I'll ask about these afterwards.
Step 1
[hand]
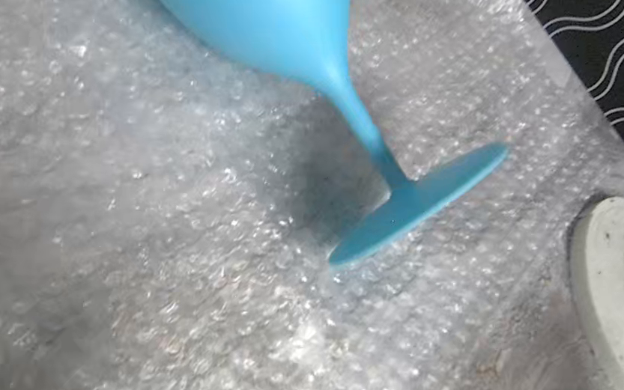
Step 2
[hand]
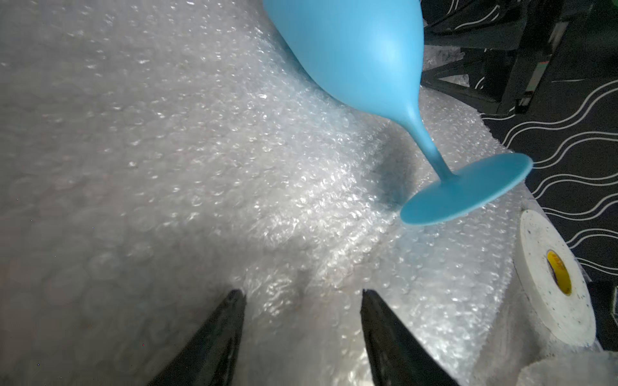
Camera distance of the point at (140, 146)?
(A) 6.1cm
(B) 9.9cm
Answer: (B)
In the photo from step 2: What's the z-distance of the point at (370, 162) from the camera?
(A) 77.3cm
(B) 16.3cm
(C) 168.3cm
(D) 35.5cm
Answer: (B)
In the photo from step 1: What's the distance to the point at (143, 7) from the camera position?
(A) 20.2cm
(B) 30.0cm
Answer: (A)
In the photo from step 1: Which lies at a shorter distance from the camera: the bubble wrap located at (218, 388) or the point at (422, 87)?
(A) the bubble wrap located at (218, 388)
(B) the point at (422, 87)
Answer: (A)
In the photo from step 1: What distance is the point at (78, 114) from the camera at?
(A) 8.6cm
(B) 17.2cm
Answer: (B)
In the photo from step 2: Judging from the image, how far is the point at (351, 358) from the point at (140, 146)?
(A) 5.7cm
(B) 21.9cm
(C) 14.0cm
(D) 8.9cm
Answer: (C)
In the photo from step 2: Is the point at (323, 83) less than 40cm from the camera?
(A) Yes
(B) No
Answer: (A)
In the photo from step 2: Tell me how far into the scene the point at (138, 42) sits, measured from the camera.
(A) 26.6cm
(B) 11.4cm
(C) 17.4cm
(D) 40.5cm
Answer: (B)
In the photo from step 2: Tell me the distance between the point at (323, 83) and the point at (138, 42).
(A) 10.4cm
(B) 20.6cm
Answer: (A)
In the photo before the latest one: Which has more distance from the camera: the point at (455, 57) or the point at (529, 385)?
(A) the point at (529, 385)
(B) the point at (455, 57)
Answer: (B)
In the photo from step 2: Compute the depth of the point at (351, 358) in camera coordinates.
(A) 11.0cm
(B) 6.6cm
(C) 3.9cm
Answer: (A)
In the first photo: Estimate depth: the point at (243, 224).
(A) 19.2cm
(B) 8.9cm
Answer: (A)
